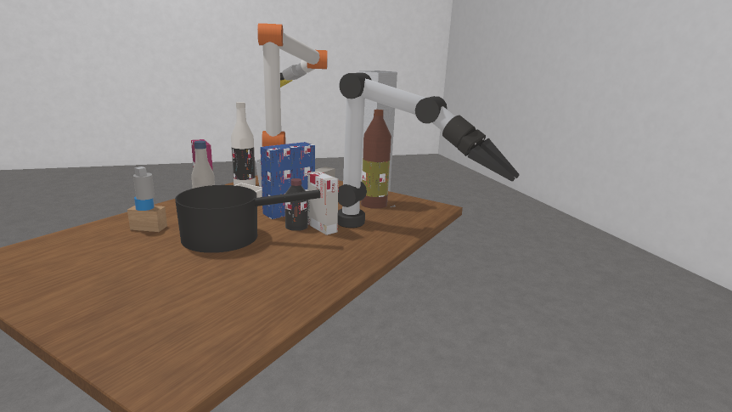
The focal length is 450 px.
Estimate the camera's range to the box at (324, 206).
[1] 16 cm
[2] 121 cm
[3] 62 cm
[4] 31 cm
2
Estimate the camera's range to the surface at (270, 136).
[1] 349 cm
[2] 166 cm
2
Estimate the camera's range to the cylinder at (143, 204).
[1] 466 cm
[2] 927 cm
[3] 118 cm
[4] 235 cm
3
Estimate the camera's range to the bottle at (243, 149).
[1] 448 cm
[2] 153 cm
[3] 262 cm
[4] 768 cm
2
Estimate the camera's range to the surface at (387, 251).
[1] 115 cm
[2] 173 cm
1
